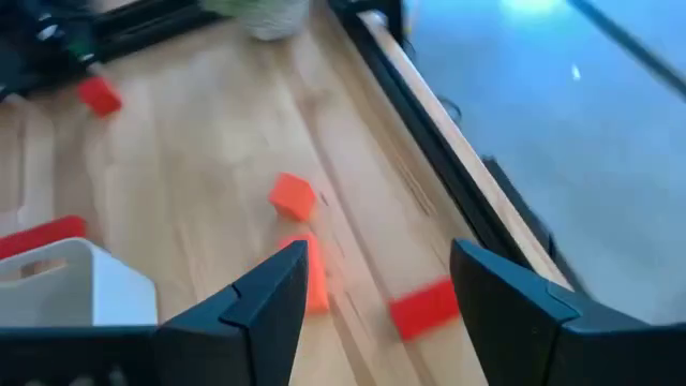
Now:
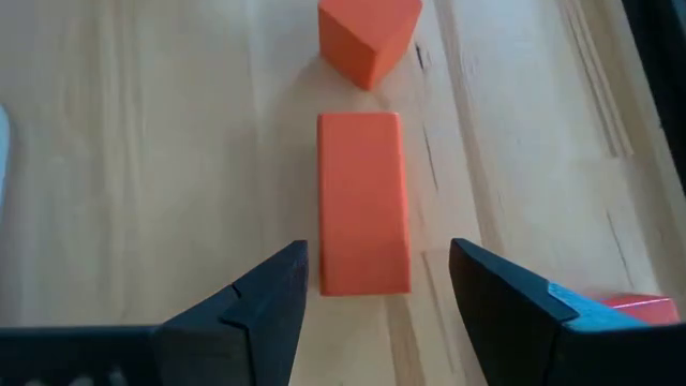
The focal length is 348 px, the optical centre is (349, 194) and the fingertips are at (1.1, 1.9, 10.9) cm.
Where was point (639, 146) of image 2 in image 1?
[439, 206]
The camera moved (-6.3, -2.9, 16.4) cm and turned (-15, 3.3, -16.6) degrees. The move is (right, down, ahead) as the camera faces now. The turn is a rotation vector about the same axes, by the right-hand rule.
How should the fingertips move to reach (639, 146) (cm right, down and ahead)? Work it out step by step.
Match in image 1: (439, 206)
Lens distortion: small
Corrected for the turn = (439, 206) rotated by (15, -3.3, 16.6) degrees = (425, 138)
Parallax in x = 425 − 639 = -214 px
Pixels from centre = 425 − 349 = 76 px
Depth = (focal length × move right − pixels from centre × move ahead) / parallax = (348 × (-6.3) − 76 × 16.4) / (-214) = (-2192.4 − 1246.4) / (-214) = -3438.8 / (-214) = 16.1 cm
Right of the camera ≈ 13.6 cm
Down from the camera ≈ -2.3 cm
Offset = (right, down, depth) − fingertips = (13.6, -2.3, 16.1) − (1.1, 1.9, 10.9) = (12.5, -4.2, 5.2) cm
If I closed now, would that point be between the fingertips? no
